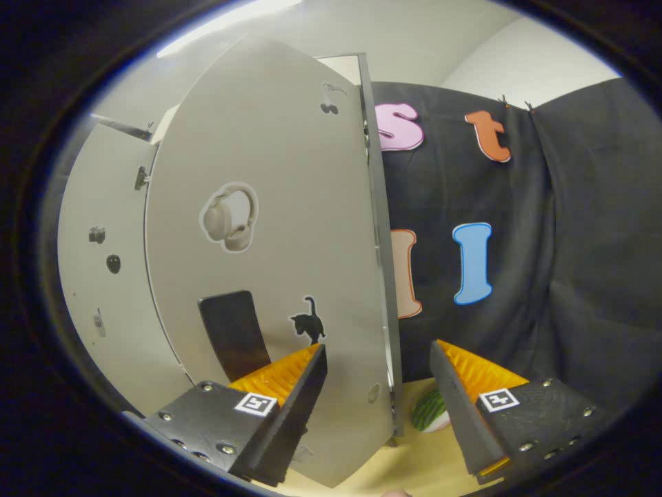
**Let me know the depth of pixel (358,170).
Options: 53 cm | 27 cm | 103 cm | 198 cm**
27 cm

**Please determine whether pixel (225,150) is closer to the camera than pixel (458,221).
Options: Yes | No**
Yes

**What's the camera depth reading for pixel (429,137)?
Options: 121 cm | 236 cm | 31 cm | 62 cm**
62 cm

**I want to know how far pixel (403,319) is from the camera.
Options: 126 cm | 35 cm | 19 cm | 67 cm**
67 cm

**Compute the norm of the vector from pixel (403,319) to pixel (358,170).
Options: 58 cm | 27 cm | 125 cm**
58 cm

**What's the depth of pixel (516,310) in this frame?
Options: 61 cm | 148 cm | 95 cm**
61 cm

